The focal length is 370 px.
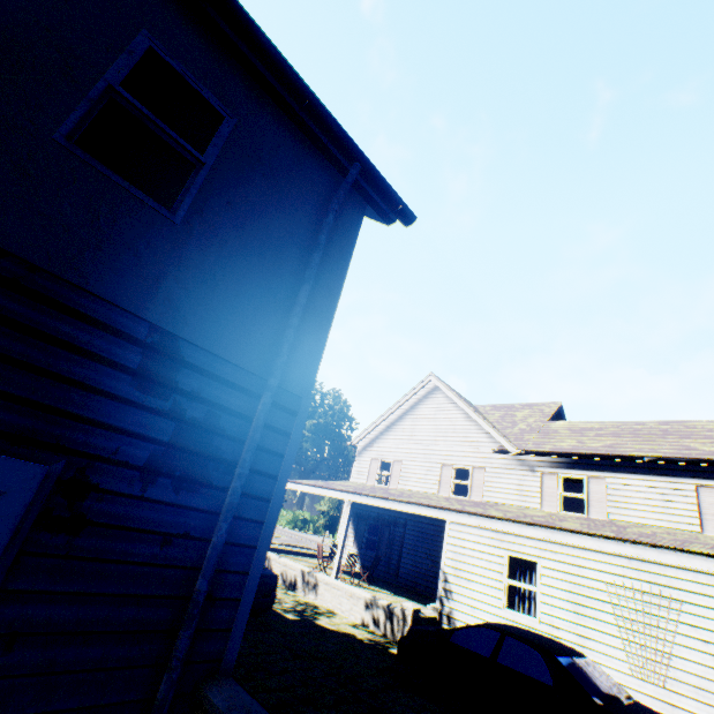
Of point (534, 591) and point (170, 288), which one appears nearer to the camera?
point (170, 288)

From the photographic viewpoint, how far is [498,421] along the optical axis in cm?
2117

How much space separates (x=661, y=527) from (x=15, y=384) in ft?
57.3

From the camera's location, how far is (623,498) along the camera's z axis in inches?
543

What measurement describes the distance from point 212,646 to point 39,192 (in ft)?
13.2

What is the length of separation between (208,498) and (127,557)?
720 mm

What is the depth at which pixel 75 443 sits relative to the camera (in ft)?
9.19

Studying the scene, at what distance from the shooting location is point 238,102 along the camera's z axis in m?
4.24

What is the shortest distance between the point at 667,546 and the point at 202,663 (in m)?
10.5

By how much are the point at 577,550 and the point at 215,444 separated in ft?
35.2

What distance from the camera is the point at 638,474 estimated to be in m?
13.8

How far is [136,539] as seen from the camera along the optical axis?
3.00 metres

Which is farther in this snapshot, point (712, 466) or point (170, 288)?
point (712, 466)

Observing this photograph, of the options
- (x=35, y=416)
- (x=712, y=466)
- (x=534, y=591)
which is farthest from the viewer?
(x=712, y=466)

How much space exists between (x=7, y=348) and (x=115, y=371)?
0.67 meters

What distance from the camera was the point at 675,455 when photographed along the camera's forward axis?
43.4ft

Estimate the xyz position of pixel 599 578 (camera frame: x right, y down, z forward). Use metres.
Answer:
(6.24, 5.71, 9.42)

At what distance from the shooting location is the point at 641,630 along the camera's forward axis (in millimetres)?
8514

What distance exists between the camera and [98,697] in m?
2.71

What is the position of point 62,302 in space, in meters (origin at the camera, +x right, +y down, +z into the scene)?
(-2.25, -0.41, 2.85)

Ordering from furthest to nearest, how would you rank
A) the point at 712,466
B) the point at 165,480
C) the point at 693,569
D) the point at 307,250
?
the point at 712,466
the point at 693,569
the point at 307,250
the point at 165,480

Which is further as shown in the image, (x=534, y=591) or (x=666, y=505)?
(x=666, y=505)

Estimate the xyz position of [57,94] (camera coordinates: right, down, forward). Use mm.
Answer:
(-2404, -2108, 2996)
